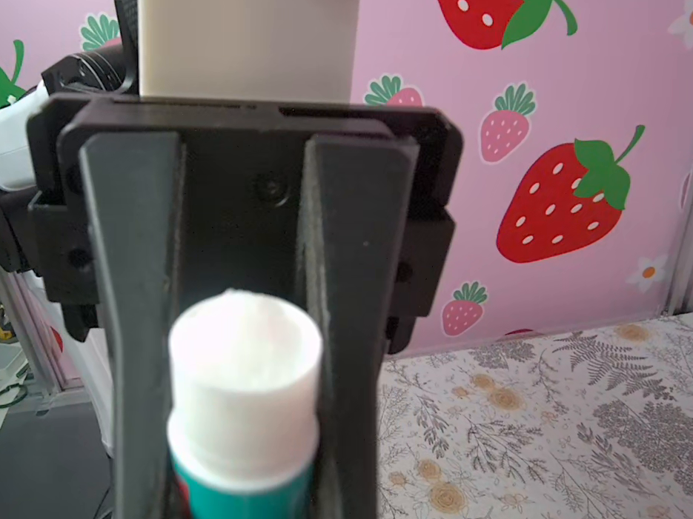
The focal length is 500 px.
Compare the depth of the surface at (503, 76) and the surface at (402, 150); which is closer to the camera? Reply in plain English.

Of the two, the surface at (503, 76) and the surface at (402, 150), the one nearest the camera is the surface at (402, 150).

If I'm looking through this camera, how far away is the surface at (409, 96)? In mm, please. Reply in plain English.

The distance between the lens and the surface at (409, 96) is 689 mm.

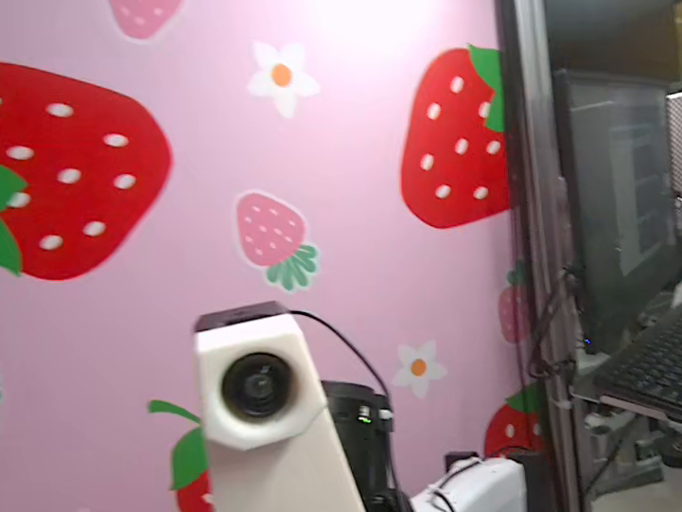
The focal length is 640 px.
If I'm looking through this camera, how far away is the surface at (221, 159)? In mm, please. Reply in plain English.

The distance between the lens and the surface at (221, 159) is 650 mm.

